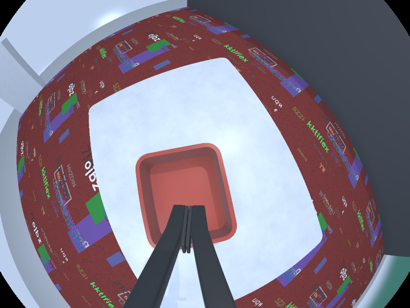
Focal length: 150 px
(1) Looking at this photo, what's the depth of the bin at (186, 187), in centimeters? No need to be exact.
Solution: 27 cm
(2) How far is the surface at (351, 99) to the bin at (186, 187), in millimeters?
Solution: 526 mm
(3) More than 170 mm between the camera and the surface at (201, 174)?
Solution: Yes
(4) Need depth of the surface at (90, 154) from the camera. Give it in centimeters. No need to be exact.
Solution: 28 cm
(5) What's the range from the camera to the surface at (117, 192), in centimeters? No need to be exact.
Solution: 26 cm
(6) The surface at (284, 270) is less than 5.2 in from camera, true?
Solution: No
